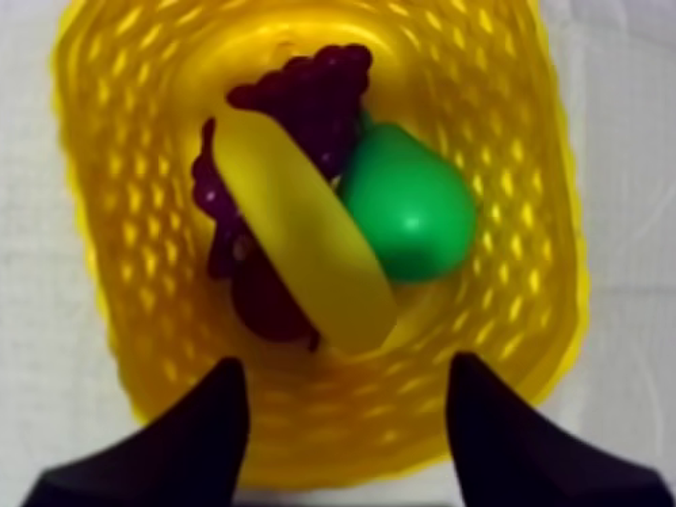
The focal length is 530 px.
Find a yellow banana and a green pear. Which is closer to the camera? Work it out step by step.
Yellow banana: at (305, 250), depth ≈ 19.4 cm
Green pear: at (411, 204), depth ≈ 23.2 cm
Compare the depths: 19.4 < 23.2
Answer: yellow banana
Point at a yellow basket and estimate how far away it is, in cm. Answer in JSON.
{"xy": [103, 204], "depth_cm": 17.2}
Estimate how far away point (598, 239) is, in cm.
30.7
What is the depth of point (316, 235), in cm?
19.4
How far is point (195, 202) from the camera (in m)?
0.225
